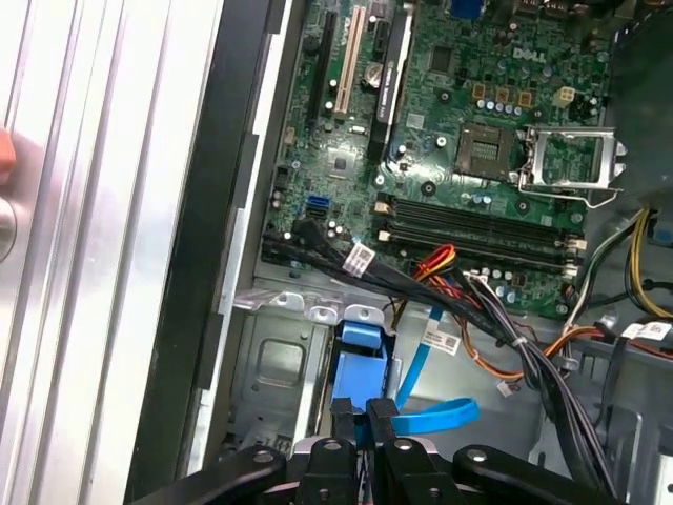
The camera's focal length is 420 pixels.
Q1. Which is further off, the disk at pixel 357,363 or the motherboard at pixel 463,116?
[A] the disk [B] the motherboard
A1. B

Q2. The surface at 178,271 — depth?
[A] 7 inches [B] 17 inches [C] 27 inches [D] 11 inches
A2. A

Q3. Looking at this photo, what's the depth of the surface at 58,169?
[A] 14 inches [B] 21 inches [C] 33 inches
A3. A

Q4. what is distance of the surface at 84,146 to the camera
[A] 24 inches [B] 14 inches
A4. B

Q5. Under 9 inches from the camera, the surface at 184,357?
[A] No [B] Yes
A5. B

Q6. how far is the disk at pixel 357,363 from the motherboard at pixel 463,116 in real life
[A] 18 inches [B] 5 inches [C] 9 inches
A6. C

